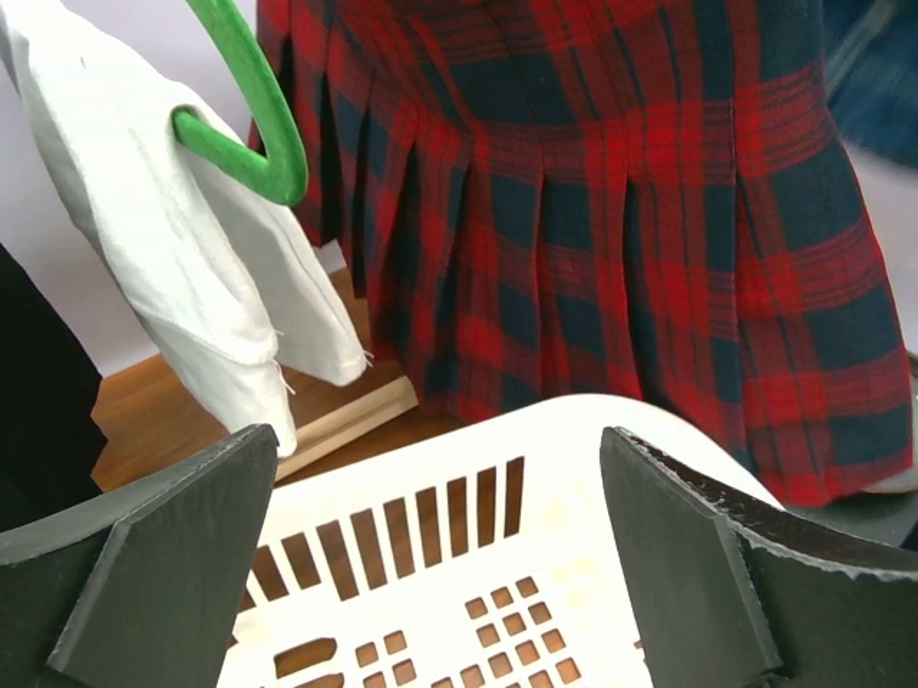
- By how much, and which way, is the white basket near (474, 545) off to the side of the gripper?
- right by 13 mm
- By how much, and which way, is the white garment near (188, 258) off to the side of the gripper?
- left by 110 mm
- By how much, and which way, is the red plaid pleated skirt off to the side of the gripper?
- right by 93 mm
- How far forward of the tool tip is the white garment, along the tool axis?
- 106 mm
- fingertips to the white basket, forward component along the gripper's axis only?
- 97 mm
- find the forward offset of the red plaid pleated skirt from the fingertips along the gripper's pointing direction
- 208 mm
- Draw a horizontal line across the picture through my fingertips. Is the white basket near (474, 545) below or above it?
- below
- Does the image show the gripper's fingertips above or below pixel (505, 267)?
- below
